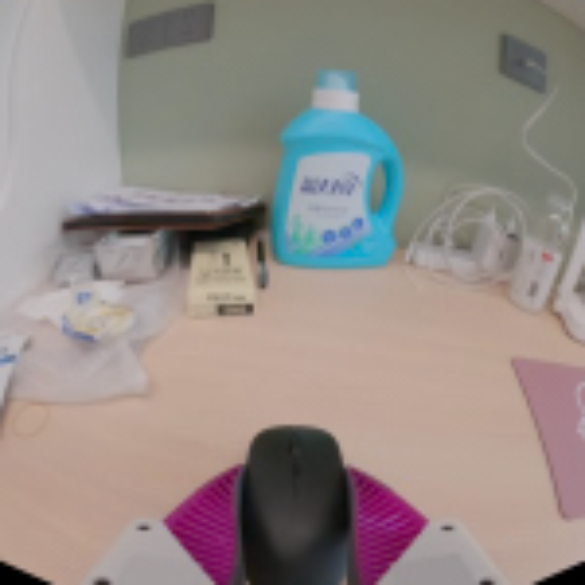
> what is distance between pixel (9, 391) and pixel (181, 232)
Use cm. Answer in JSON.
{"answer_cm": 32}
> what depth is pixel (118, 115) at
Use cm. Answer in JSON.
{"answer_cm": 53}
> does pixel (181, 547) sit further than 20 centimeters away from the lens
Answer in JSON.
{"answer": false}
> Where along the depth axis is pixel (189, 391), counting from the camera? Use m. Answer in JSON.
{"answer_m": 0.27}
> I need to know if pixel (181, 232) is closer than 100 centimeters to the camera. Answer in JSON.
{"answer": true}
